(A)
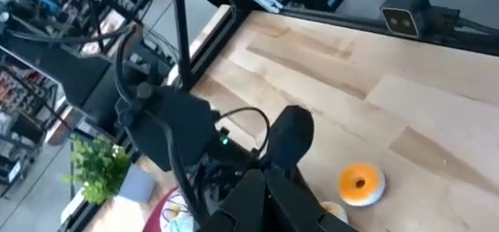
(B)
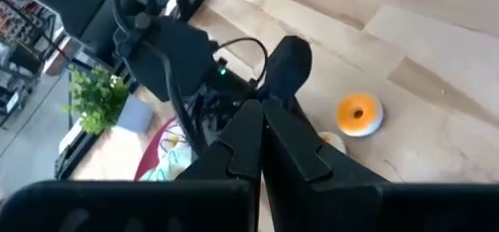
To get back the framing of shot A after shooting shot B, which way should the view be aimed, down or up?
up

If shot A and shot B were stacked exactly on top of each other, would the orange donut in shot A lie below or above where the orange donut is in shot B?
below

